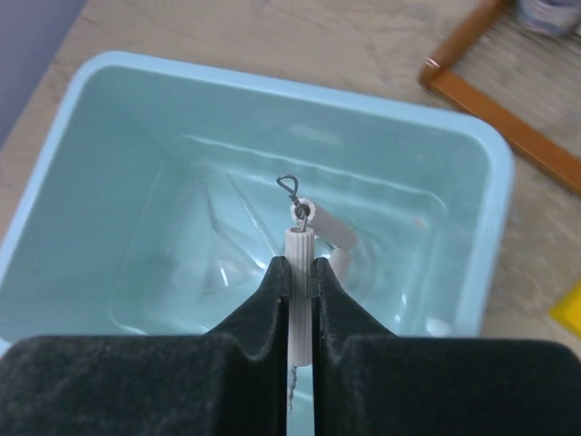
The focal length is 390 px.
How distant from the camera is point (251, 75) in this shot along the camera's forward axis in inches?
9.63

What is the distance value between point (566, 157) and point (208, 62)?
357mm

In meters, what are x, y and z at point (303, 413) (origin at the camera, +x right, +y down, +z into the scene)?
(0.011, 0.165, 0.327)

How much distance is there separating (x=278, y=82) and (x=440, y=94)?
7.05 inches

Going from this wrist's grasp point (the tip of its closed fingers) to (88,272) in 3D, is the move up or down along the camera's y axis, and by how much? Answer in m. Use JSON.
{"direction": "down", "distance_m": 0.026}

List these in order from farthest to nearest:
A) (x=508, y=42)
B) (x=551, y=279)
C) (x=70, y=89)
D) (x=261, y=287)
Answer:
(x=508, y=42) > (x=551, y=279) > (x=70, y=89) > (x=261, y=287)

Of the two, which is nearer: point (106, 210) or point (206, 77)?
point (206, 77)

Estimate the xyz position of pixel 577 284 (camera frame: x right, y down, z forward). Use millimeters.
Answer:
(232, 54, 303)

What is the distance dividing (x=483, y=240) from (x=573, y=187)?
0.171 metres

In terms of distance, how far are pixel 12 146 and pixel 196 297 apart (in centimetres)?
29.9

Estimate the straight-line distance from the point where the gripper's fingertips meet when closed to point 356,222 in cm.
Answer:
21.2

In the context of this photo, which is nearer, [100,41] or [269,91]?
[269,91]

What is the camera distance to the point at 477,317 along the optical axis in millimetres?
188

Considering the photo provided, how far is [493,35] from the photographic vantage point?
1.197 ft

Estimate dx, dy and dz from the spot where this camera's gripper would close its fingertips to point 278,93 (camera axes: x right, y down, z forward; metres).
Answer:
(-0.012, -0.093, 0.088)

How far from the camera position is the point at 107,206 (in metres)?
0.318

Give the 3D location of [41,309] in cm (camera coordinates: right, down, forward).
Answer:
(-17.6, 6.4, 28.0)

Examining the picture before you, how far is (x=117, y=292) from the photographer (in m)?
0.350

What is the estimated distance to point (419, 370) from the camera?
32 mm

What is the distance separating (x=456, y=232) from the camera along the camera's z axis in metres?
0.243

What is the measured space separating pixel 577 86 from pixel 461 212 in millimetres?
209

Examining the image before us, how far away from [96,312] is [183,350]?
1.121ft

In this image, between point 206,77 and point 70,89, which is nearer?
point 206,77

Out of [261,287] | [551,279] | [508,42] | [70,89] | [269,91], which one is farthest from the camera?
[508,42]

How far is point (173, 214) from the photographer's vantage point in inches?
15.24

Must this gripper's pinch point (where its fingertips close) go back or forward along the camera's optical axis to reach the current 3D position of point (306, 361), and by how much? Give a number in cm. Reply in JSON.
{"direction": "back", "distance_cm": 1.9}

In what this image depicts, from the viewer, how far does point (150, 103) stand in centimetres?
30.3
